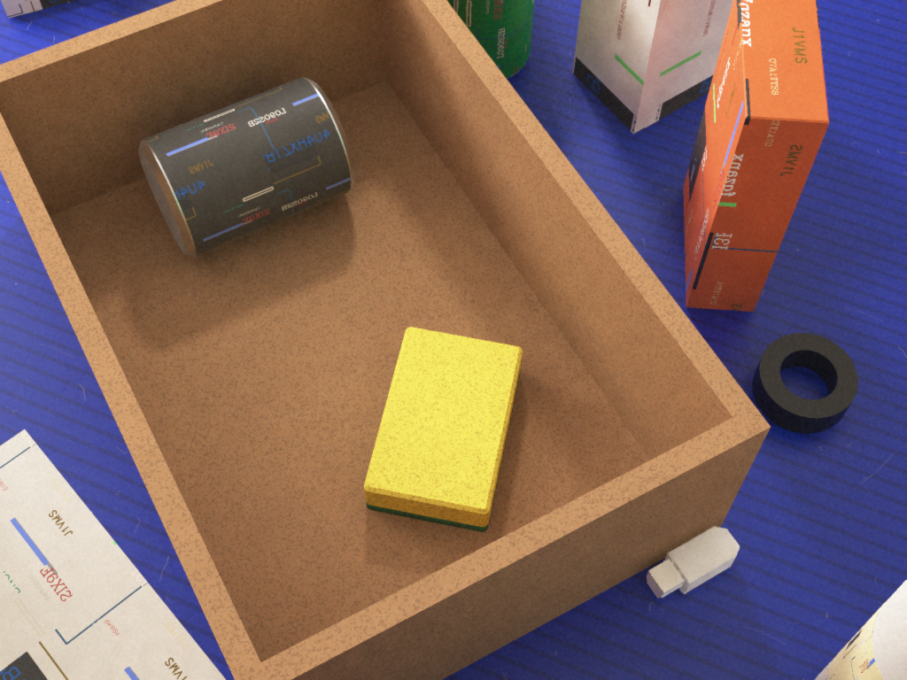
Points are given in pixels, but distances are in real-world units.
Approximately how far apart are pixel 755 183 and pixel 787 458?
15.8 centimetres

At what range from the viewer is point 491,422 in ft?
2.180

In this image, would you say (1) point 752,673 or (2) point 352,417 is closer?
(1) point 752,673

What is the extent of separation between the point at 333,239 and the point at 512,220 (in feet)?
0.376

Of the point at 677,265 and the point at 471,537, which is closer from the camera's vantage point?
the point at 471,537

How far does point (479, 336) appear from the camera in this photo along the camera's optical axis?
72.4cm

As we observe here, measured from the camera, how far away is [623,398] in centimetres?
68.1

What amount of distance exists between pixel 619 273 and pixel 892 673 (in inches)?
8.79

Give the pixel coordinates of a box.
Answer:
(753, 150)

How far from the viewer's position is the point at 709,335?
2.392 feet

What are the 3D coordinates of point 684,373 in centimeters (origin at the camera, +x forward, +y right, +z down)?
(59.4, 11.1, 1.6)

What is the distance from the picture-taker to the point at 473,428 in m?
0.662

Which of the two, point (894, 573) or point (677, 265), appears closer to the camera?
point (894, 573)

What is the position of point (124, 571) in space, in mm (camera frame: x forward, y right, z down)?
(652, -173, 122)

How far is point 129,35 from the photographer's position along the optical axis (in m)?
0.687

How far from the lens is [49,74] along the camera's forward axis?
2.231 feet

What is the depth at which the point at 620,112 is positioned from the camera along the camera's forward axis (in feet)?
2.645

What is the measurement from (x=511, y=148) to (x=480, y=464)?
0.172 meters
